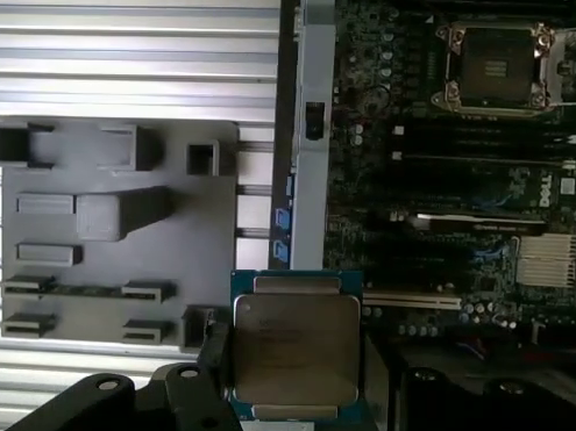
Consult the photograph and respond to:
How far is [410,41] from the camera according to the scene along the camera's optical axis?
0.383 meters

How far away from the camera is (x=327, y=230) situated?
0.399 meters

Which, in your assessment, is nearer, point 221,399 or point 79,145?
point 221,399

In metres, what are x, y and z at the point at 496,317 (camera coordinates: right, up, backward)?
(0.179, -0.088, -0.407)

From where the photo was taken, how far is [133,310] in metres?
0.417

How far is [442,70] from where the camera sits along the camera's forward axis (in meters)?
0.387

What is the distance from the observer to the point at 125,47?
404 mm

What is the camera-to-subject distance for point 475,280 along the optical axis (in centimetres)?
40.6

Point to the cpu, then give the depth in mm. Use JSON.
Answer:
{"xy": [294, 350], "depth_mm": 158}

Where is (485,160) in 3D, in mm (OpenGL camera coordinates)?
(166, 46, -394)

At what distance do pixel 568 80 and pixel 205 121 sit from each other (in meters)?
0.310

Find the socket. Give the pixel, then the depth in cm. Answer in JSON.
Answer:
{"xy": [495, 66], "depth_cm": 38.7}

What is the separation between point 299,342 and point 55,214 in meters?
0.337

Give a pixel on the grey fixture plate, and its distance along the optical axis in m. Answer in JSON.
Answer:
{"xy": [121, 231], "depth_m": 0.279}

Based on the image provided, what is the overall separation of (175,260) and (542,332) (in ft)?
1.060

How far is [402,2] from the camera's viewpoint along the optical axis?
0.380 m

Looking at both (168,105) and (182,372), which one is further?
(168,105)

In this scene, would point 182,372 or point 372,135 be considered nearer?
point 182,372

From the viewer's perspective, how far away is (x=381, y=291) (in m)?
0.394

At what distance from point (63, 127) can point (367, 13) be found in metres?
0.287
